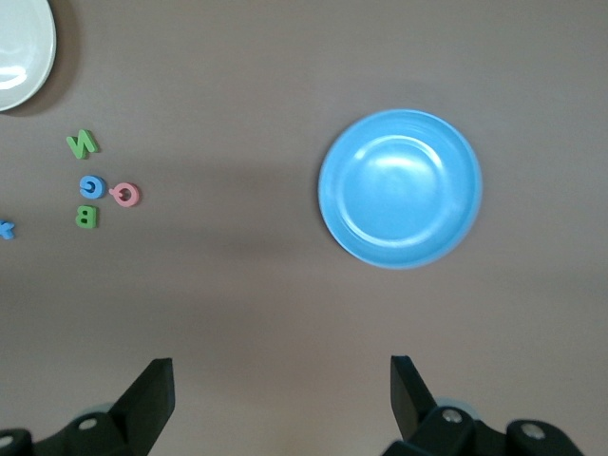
Depth-wise, along the approach, the blue plate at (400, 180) lies in front of the fingers by 319 mm.
The left/right gap between the gripper fingers and the blue plate measures 135 mm to the right.
